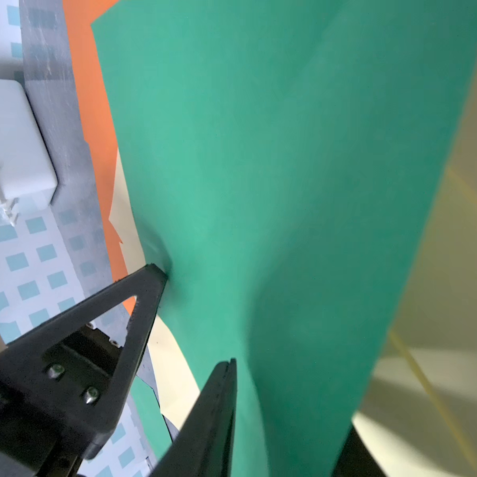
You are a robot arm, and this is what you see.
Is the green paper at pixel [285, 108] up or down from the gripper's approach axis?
up
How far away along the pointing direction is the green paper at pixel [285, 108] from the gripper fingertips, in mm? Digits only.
14
